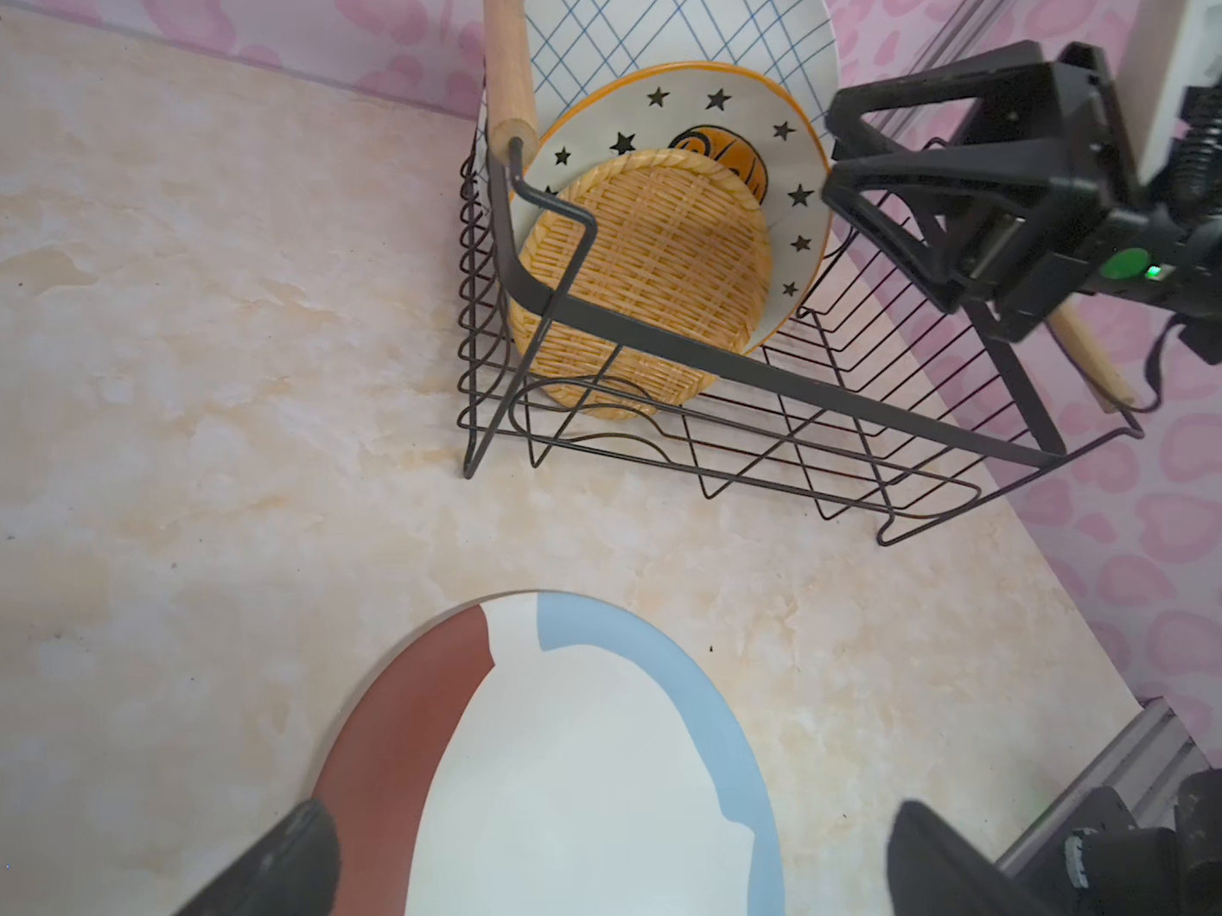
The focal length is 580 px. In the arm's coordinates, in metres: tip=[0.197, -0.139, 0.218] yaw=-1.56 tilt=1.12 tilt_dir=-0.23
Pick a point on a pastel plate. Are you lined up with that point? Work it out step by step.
Pastel plate: at (538, 790)
Where the gripper would land if lowered straight down: (384, 897)
Error right in the image ≈ 0.067 m
Error up in the image ≈ 0.044 m
Image right, in the arm's axes = (cos(yaw), sin(yaw)) = (cos(-1.56), sin(-1.56)) = (0.011, -1.000)
Image up, in the arm's axes = (-sin(yaw), cos(yaw)) = (1.000, 0.011)
Move = error right × image right + error up × image up = 0.067 × (0.011, -1.000) + 0.044 × (1.000, 0.011) = (0.045, -0.067) m
Goal = tip + move = (0.197, -0.139) + (0.045, -0.067) = (0.242, -0.206) m
Distance to move = √(0.045² + (-0.067)²) = 0.081 m
Lined up (within 0.02 m)? 0.081 ≥ 0.02, so no
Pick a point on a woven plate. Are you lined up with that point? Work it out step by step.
Woven plate: at (677, 268)
Where the gripper would land if lowered straight down: (384, 897)
Error right in the image ≈ 0.105 m
Error up in the image ≈ 0.330 m
Image right, in the arm's axes = (cos(yaw), sin(yaw)) = (cos(-1.56), sin(-1.56)) = (0.011, -1.000)
Image up, in the arm's axes = (-sin(yaw), cos(yaw)) = (1.000, 0.011)
Move = error right × image right + error up × image up = 0.105 × (0.011, -1.000) + 0.330 × (1.000, 0.011) = (0.331, -0.101) m
Goal = tip + move = (0.197, -0.139) + (0.331, -0.101) = (0.528, -0.240) m
Distance to move = √(0.331² + (-0.101)²) = 0.346 m
Lined up (within 0.02 m)? 0.346 ≥ 0.02, so no
